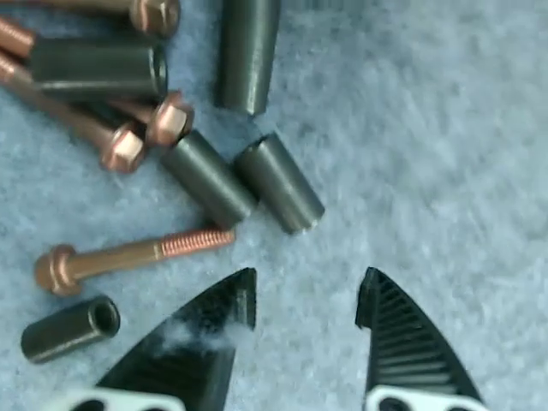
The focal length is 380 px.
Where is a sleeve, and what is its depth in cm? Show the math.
Position in the image: (280, 181)
Edges: (251, 145), (307, 229)
Size in the image = sqrt((307 - 251)^2 + (229 - 145)^2) = 101 px
Actual size ≈ 3.5 cm
Depth = focal length * actual size / size in the image = 380 * 3.5 / 101 = 13.2 cm
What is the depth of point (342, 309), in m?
0.16
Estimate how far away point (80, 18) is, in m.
0.13
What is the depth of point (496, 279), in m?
0.16
